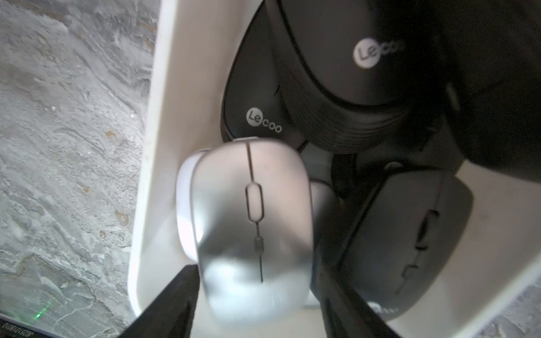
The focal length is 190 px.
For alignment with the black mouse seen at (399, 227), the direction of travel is right.
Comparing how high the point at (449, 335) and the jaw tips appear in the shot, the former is lower.
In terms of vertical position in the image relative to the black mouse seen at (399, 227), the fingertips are further down.
